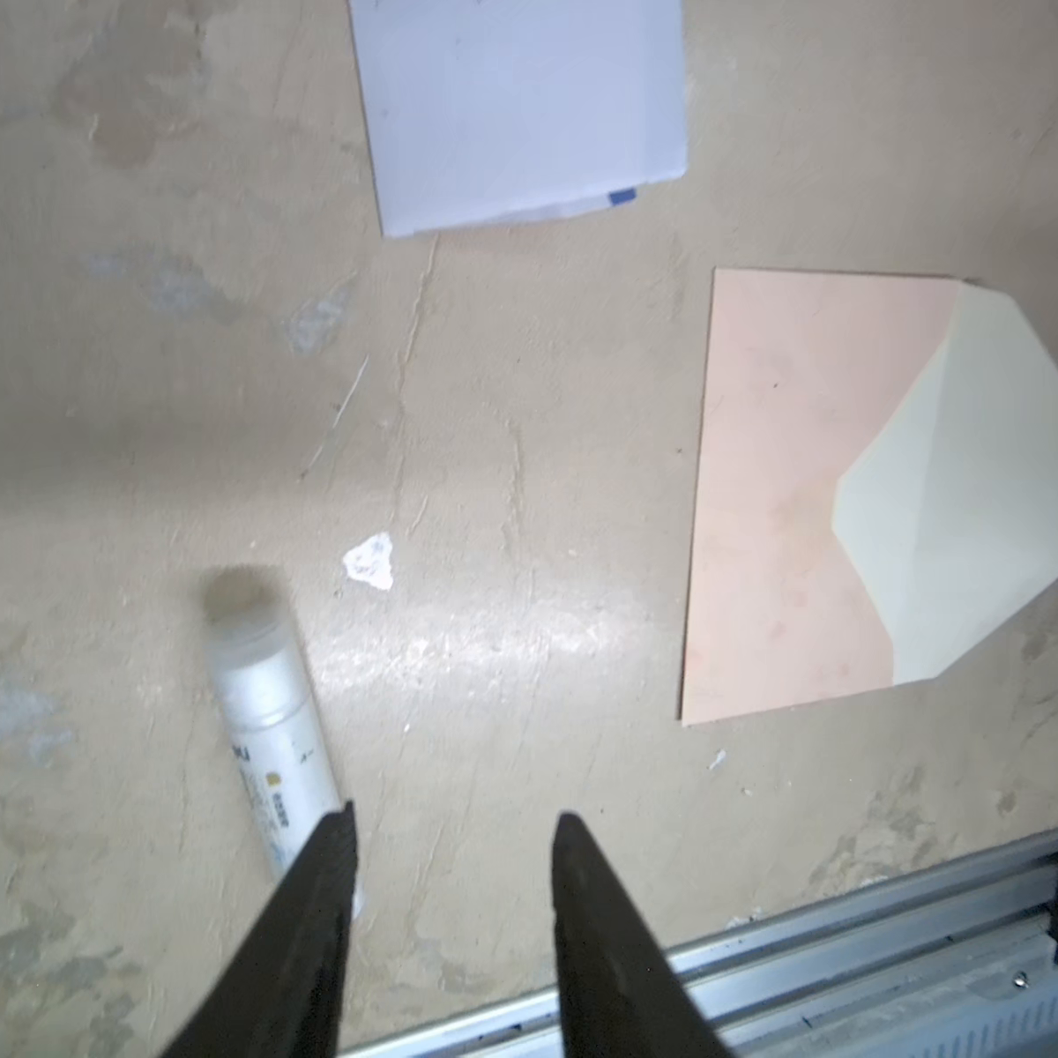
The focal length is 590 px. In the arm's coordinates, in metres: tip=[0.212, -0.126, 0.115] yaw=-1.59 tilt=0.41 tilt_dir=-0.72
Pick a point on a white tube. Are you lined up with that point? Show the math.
White tube: at (270, 725)
Where the gripper would land: (356, 628)
Error right in the picture ≈ -0.028 m
Error up in the picture ≈ -0.015 m
Picture right, in the arm's axes = (cos(yaw), sin(yaw)) = (cos(-1.59), sin(-1.59)) = (-0.019, -1.000)
Picture up, in the arm's axes = (-sin(yaw), cos(yaw)) = (1.000, -0.019)
Move = error right × picture right + error up × picture up = -0.028 × (-0.019, -1.000) + (-0.015) × (1.000, -0.019) = (-0.014, 0.028) m
Goal = tip + move = (0.212, -0.126) + (-0.014, 0.028) = (0.198, -0.098) m
Distance to move = √((-0.014)² + 0.028²) = 0.031 m
Lined up (within 0.02 m)? 0.031 ≥ 0.02, so no
